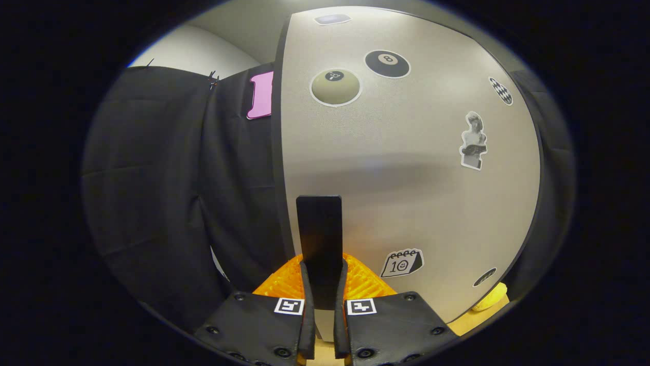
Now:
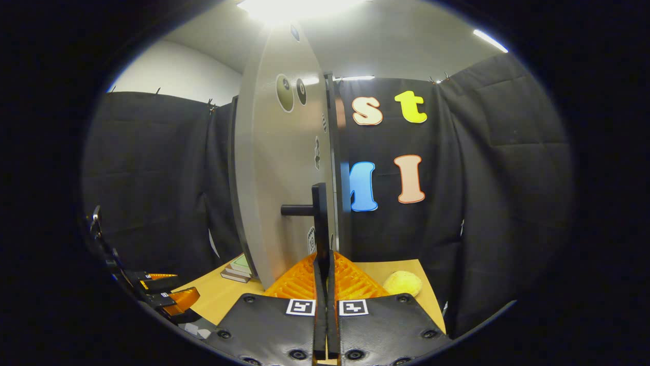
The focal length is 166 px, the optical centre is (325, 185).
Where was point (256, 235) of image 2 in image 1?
moved
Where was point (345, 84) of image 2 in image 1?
hidden
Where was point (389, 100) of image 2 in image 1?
hidden
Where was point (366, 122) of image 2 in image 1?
hidden
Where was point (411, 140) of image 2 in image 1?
hidden
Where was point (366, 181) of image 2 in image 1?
hidden
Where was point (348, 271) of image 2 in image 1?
on the gripper
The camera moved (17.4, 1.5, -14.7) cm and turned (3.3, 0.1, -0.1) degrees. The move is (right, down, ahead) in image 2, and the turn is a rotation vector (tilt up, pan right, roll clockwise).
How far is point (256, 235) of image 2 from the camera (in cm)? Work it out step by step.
In image 1: it moved, so can't triangulate
Depth ≈ 10.2 cm
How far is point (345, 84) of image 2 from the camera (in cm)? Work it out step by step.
In image 1: hidden, so can't triangulate
Depth ≈ 91.9 cm
